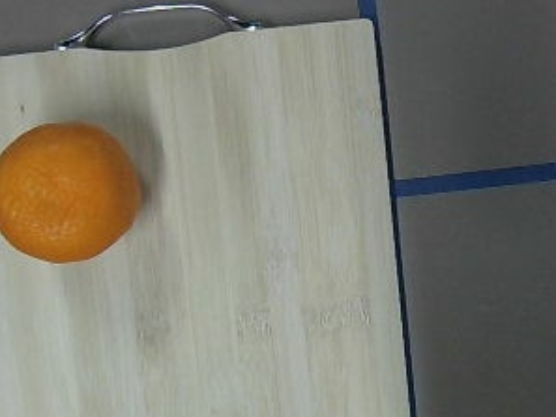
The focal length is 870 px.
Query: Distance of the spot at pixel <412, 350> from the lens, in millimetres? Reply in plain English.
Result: The camera is separated from the spot at pixel <412, 350> by 498 mm.
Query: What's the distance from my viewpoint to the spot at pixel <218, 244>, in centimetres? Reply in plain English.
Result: The spot at pixel <218, 244> appears at a camera distance of 49.0 cm.
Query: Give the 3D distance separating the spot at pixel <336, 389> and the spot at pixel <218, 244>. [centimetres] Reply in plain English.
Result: The distance of the spot at pixel <336, 389> from the spot at pixel <218, 244> is about 10.7 cm.
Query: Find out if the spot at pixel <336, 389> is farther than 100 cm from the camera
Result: No.
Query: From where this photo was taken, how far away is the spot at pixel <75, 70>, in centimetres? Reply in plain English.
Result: In this image, the depth of the spot at pixel <75, 70> is roughly 49.4 cm.
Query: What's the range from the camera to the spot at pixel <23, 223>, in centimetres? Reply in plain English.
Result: Relative to the camera, the spot at pixel <23, 223> sits at a depth of 43.1 cm.
